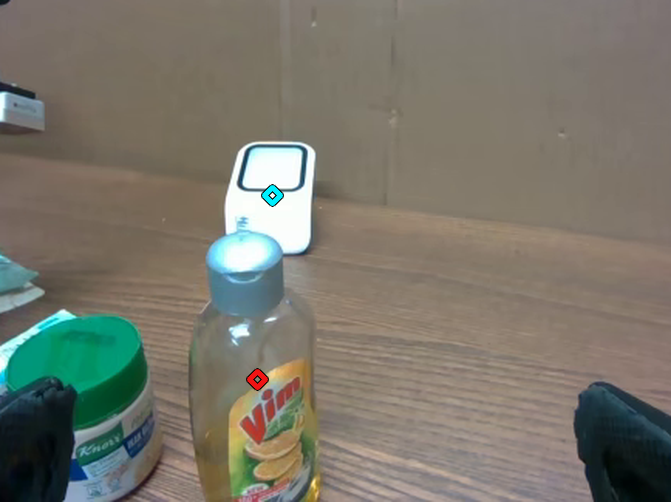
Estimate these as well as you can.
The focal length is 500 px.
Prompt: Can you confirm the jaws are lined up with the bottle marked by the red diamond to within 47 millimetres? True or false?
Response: False

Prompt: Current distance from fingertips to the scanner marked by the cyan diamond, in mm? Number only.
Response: 435

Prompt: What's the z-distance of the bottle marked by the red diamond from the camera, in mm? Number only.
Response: 209

